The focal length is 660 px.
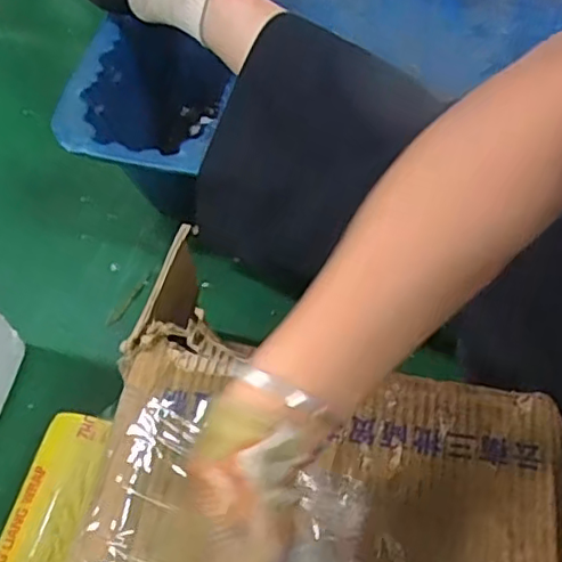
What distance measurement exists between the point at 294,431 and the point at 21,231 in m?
0.584

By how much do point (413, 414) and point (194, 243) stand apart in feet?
1.206

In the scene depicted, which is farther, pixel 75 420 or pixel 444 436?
pixel 75 420

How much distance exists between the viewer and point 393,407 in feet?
1.351

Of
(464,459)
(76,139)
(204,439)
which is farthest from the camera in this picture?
(76,139)

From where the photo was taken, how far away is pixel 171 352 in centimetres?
44.2

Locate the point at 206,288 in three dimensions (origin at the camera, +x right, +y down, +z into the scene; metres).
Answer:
(-0.077, 0.008, 0.707)

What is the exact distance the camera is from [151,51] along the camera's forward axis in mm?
806

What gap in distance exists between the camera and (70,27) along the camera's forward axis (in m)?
0.903

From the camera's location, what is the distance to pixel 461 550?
0.371 m

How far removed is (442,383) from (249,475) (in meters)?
0.197

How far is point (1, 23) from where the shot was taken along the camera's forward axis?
931mm

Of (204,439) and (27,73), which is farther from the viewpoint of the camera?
(27,73)

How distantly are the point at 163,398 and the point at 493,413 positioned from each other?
0.205 metres

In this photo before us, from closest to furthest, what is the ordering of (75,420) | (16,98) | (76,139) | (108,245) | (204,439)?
1. (204,439)
2. (75,420)
3. (76,139)
4. (108,245)
5. (16,98)

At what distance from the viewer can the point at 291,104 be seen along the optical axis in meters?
0.561

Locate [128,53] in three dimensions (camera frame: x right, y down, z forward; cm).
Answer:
(-16.0, -24.0, 70.8)

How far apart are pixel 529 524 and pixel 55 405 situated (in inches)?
17.62

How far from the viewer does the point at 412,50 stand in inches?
26.59

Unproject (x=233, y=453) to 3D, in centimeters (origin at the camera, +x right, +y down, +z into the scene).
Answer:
(-1.8, 6.7, 26.0)

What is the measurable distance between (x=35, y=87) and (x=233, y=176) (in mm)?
417

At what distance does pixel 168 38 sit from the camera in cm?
78.4

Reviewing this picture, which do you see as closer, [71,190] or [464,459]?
[464,459]
